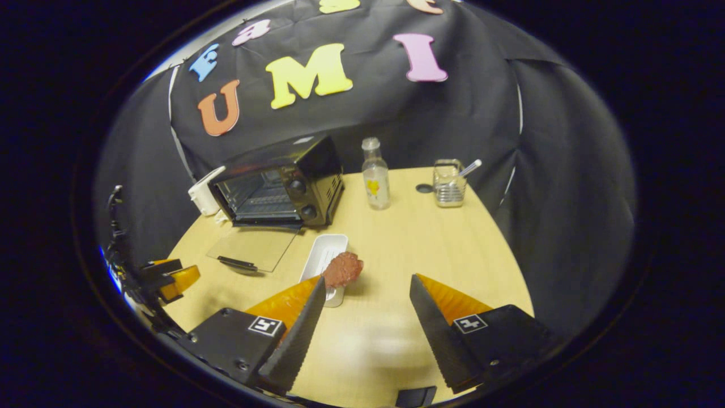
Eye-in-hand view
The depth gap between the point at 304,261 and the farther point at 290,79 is 6.5 inches.
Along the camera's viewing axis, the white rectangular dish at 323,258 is 13.4 inches out.
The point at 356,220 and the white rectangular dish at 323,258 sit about 5.8 inches from each other.
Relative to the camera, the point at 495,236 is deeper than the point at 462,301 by 8.5 inches.
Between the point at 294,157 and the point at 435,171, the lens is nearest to the point at 294,157.
